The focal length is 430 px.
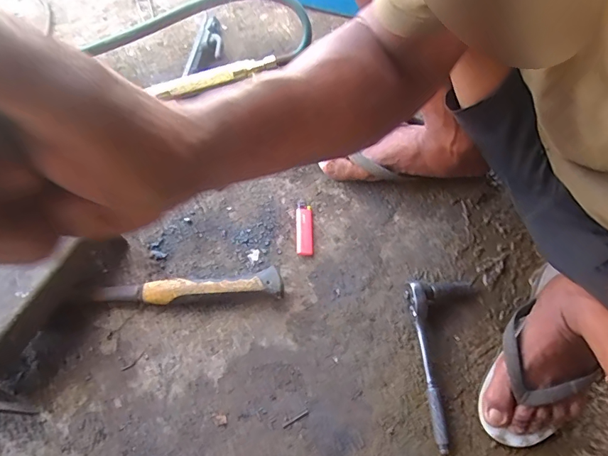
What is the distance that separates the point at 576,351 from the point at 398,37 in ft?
1.282

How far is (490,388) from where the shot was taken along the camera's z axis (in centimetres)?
49.1

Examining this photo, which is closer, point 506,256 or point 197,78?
point 506,256

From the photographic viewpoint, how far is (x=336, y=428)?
50.4 centimetres

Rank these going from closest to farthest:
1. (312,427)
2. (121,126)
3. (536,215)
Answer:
1. (121,126)
2. (536,215)
3. (312,427)

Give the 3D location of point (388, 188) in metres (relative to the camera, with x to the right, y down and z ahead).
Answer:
(0.120, -0.056, 0.619)

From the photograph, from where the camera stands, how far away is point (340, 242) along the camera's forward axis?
59.3cm

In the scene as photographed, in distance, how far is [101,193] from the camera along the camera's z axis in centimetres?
15.4

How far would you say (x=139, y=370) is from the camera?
537 millimetres

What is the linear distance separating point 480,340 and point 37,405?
543 millimetres

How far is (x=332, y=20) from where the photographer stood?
30.04 inches

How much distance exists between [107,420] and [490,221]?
1.795 feet

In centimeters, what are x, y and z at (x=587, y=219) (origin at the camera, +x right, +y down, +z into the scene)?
(25.7, -0.7, 39.5)

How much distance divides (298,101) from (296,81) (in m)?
0.014

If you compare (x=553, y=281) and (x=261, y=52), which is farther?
(x=261, y=52)

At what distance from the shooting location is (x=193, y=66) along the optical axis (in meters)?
0.709

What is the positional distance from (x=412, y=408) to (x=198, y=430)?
0.825 feet

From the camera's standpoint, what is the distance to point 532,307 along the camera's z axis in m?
0.519

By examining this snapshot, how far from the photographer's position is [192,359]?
541mm

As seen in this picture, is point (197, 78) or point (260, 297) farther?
point (197, 78)

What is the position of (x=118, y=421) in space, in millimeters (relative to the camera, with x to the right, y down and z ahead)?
(-219, 229, 513)

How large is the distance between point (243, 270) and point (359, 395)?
21.4 centimetres

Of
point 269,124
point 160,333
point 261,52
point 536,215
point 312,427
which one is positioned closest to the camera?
point 269,124
